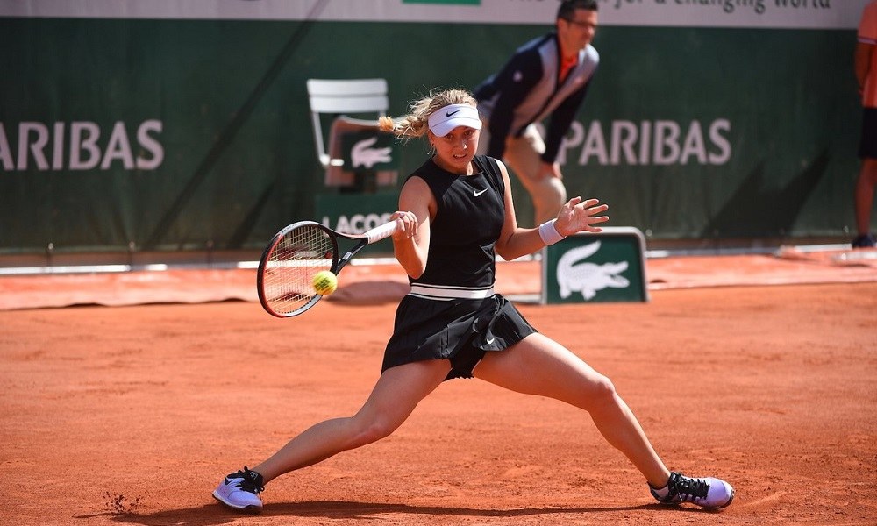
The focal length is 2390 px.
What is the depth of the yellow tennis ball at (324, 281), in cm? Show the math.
Endpoints: (311, 283), (337, 283)
Real size: about 8.5 cm
Size in pixels = 337 - 311 = 26 px
Depth = focal length * real size / size in pixels = 2390 * 8.5 / 26 = 781.3 cm
